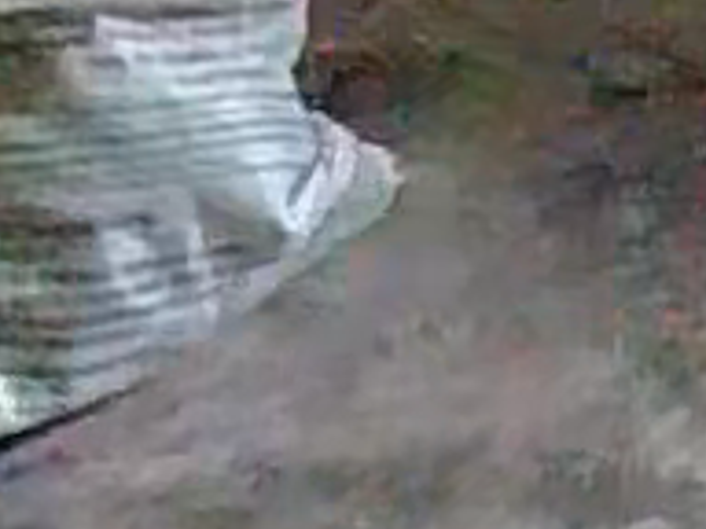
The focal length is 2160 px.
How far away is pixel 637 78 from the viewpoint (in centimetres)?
156.6

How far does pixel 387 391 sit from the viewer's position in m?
1.223

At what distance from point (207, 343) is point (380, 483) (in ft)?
0.429

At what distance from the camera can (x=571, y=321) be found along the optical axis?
131.5 centimetres

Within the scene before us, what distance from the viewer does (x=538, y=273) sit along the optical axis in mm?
1362

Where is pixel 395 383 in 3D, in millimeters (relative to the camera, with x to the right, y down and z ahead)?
(24, 68, 1229)

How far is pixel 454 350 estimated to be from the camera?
1.267 m

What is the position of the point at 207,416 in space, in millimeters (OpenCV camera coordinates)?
(-80, 84, 1195)

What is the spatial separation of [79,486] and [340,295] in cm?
19.4

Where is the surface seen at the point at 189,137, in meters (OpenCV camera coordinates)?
(-0.089, -0.069, 1.187)

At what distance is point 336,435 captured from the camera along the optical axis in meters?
1.186

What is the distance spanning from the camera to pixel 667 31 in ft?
5.305

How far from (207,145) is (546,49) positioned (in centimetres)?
45.7

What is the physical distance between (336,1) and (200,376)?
442 mm

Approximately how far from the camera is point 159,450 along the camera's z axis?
3.860 feet

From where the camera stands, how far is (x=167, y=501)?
114.8 cm

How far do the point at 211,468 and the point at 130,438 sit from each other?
5.1 centimetres

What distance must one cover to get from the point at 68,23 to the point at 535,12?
559mm
